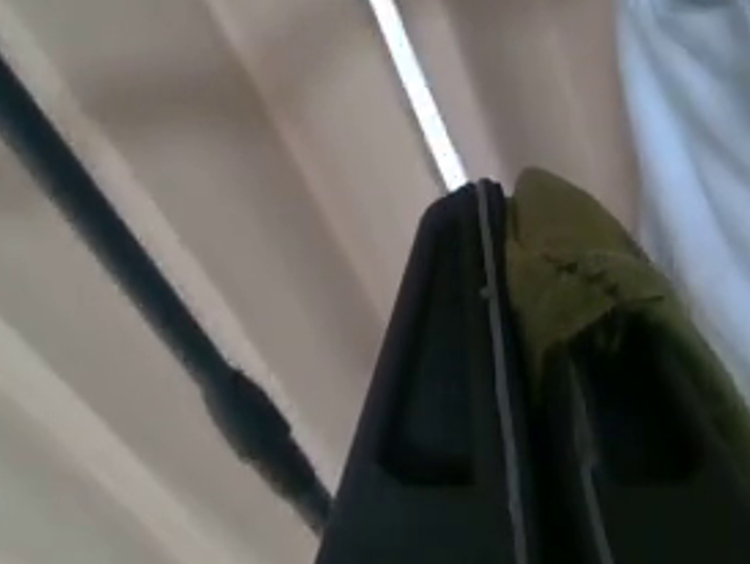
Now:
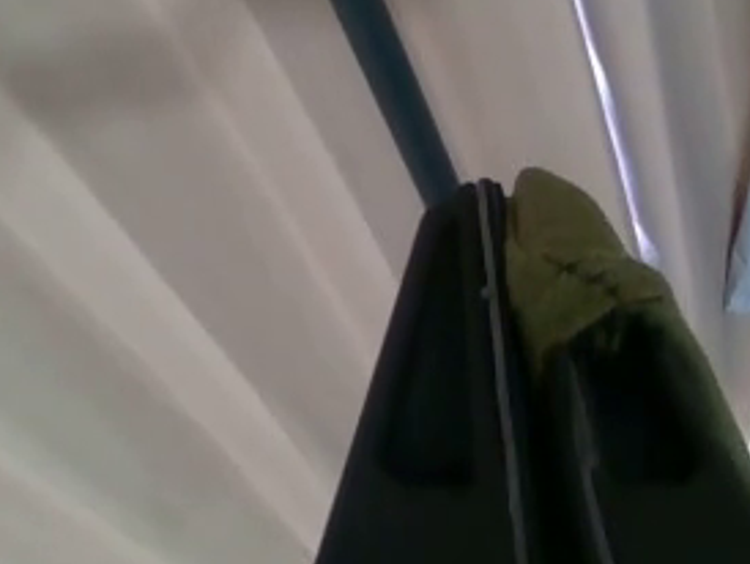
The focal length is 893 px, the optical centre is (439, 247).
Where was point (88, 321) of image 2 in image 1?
out of view
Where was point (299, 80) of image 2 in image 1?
[162, 193]
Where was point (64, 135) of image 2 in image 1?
out of view
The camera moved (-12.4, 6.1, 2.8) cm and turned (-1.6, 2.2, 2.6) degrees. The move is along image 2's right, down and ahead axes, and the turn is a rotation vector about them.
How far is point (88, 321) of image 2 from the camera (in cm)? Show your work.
Same point in image 1: out of view, so can't triangulate
Depth ≈ 66.8 cm
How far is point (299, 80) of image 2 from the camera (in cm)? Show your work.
Same point in image 1: (162, 193)
Lens distortion: small
Corrected for the turn = (162, 193) rotated by (1.6, -2.2, -2.6) degrees = (121, 181)
Shift in x = 121 - 299 = -178 px
Pixels from centre = 121 - 439 = -318 px
Depth = (focal length * move right - pixels from centre * move ahead) / shift = (893 * (-12.4) - (-318) * 2.8) / (-178) = (-11073.2 - (-890.4)) / (-178) = -10182.8 / (-178) = 57.2 cm
